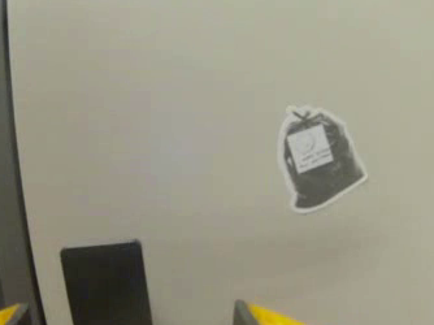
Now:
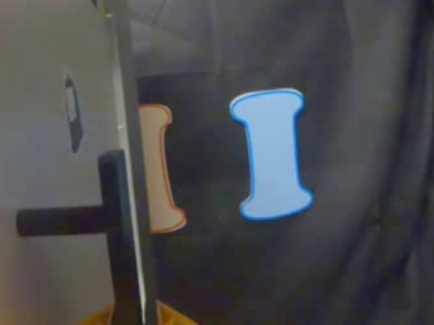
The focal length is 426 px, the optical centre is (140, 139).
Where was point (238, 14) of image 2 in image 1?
hidden
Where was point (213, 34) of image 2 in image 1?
hidden
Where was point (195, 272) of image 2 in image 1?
hidden
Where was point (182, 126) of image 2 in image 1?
hidden
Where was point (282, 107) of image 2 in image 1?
out of view
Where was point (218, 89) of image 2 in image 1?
hidden
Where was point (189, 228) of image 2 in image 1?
hidden
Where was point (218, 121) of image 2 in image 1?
hidden
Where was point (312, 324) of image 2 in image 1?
out of view
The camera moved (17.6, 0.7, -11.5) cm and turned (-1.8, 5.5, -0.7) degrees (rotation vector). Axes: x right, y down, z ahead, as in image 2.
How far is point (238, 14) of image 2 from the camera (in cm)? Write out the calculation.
Same point in image 1: hidden, so can't triangulate
Depth ≈ 83.3 cm
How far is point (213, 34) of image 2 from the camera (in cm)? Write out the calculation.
Same point in image 1: hidden, so can't triangulate
Depth ≈ 84.3 cm
